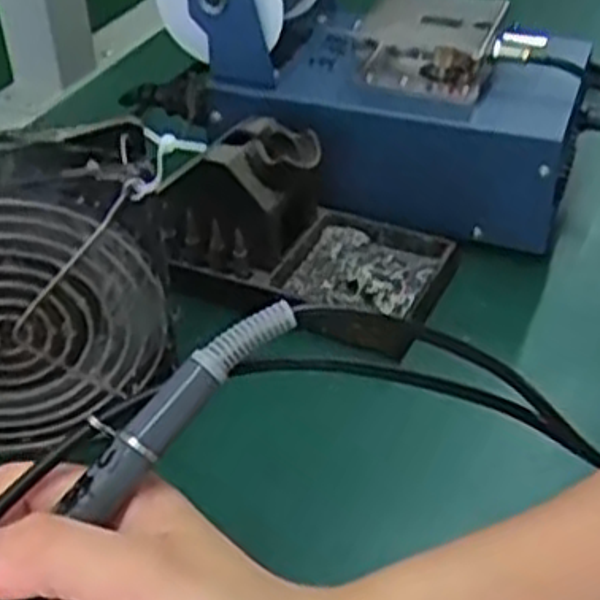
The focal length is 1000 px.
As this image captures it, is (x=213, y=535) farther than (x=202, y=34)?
No

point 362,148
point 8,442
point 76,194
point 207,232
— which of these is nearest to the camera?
point 76,194

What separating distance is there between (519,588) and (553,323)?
0.679ft

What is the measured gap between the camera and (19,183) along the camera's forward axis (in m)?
0.337

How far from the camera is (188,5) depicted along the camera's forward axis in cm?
48.6

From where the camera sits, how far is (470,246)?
1.609ft

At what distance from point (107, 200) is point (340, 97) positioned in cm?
18.4

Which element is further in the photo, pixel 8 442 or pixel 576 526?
pixel 8 442

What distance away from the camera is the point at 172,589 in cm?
25.6

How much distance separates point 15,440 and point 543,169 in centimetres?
26.3

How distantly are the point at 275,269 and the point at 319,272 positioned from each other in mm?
30

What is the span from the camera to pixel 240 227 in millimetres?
451

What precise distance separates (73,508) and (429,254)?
261 mm

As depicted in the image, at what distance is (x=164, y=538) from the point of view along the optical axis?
0.883ft

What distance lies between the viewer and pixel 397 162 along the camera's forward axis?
507 millimetres

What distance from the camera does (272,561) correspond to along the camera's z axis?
1.343ft

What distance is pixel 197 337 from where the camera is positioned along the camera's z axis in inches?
18.69

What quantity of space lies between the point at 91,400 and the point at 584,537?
191 mm

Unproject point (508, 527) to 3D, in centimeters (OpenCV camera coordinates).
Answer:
(6.3, 6.9, 29.9)

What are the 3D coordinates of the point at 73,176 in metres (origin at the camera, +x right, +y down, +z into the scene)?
(-0.076, -0.041, 0.336)

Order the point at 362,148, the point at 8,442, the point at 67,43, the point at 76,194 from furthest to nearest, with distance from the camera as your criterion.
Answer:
the point at 67,43 > the point at 362,148 > the point at 8,442 > the point at 76,194

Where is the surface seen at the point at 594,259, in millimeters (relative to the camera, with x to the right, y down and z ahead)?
(152, -21, 511)
